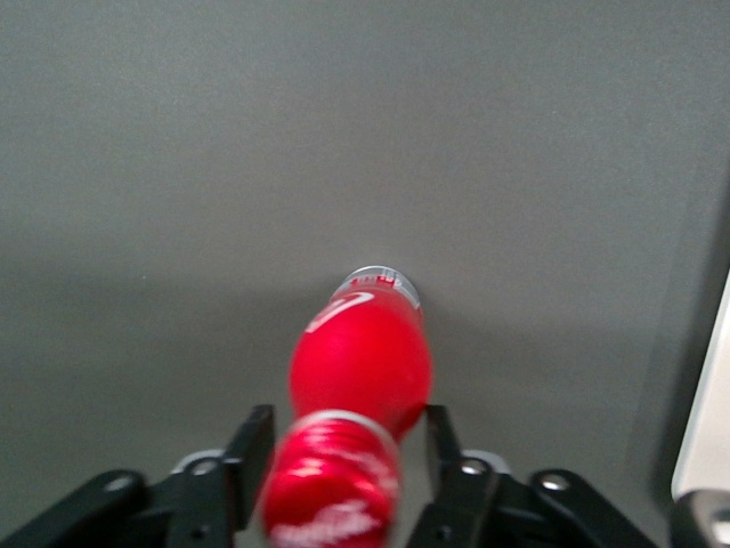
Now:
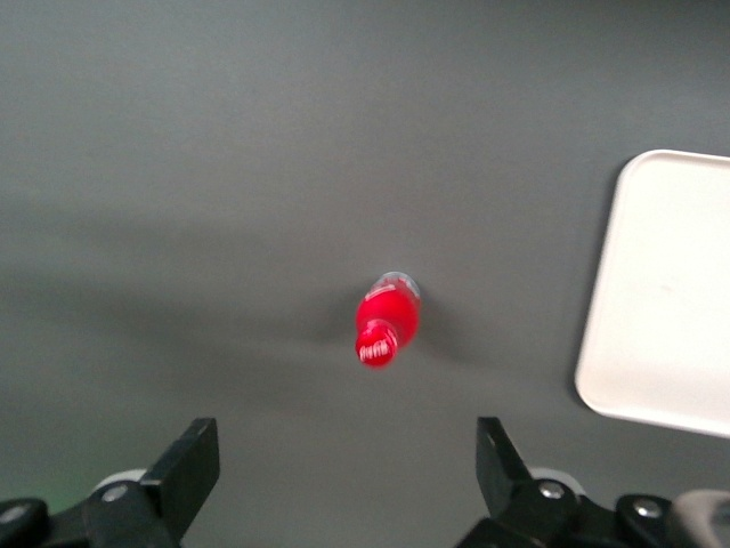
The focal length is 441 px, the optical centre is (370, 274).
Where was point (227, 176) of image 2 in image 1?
[59, 138]
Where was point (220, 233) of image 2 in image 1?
[54, 243]
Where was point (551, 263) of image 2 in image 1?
[634, 290]
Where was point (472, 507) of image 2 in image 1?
out of view
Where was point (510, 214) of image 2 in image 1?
[568, 206]
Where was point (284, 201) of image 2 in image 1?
[168, 184]
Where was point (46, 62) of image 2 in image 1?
out of view
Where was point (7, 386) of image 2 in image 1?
out of view
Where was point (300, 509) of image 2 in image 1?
out of view
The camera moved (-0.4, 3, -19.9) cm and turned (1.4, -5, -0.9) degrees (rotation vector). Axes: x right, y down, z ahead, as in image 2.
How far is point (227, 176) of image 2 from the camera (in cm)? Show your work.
Same point in image 1: (59, 138)
Lens distortion: small
Corrected for the turn = (59, 138) rotated by (-1.4, 5, 0.9) degrees = (117, 152)
Shift in x = 117 - 227 = -110 px
Pixels from centre = 117 - 370 = -253 px
Depth = (focal length × move right - pixels from centre × move ahead) / shift = (441 × (-0.4) - (-253) × (-19.9)) / (-110) = (-176.4 - 5034.7) / (-110) = -5211.1 / (-110) = 47.4 cm
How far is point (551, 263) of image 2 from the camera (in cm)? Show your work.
Same point in image 1: (634, 290)
Lens distortion: small
Corrected for the turn = (634, 290) rotated by (-1.4, 5, 0.9) degrees = (689, 307)
Shift in x = 689 - 551 = 138 px
Pixels from centre = 689 - 370 = 319 px
Depth = (focal length × move right - pixels from centre × move ahead) / shift = (441 × (-0.4) - 319 × (-19.9)) / 138 = (-176.4 - (-6348.1)) / 138 = 6171.7 / 138 = 44.7 cm
